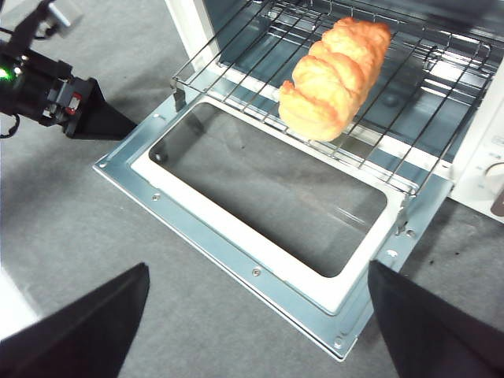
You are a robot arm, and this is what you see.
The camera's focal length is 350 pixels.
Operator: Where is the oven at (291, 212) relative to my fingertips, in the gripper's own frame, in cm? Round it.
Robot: 3cm right; 7cm down; 20cm forward
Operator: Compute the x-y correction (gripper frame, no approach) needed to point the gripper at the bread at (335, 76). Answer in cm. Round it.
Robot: 6cm right; 5cm up
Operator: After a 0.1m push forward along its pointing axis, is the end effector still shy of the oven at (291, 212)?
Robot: yes
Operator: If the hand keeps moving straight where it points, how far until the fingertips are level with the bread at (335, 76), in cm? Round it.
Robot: 17cm
